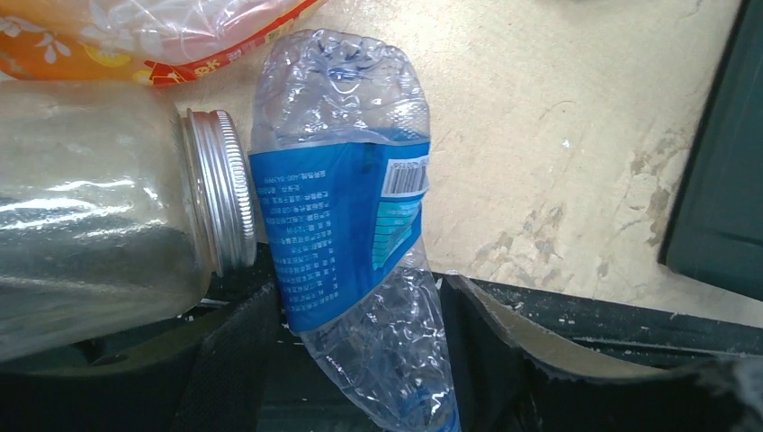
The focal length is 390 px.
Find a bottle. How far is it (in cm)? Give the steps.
Location: (125, 206)
Opposite edges: (127, 83), (127, 327)
Span in pixels = 327 - 83 = 244 px
Real span ≈ 6.9 cm
Depth = focal length · real span / span in pixels = 390 · 6.9 / 244 = 11.0 cm
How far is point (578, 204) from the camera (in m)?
0.26
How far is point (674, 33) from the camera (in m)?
0.27
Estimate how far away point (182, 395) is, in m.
0.07
